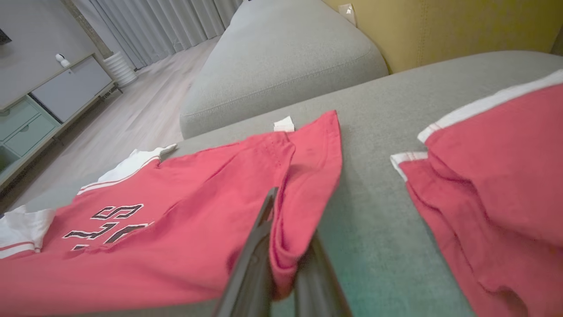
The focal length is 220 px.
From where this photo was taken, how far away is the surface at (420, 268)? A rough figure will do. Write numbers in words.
Fourteen centimetres
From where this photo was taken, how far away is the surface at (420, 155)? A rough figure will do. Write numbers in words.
Nineteen centimetres
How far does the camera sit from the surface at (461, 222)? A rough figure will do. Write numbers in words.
Thirteen centimetres
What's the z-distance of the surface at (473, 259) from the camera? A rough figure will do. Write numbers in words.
Twelve centimetres
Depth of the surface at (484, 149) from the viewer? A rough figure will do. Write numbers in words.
Fifteen centimetres
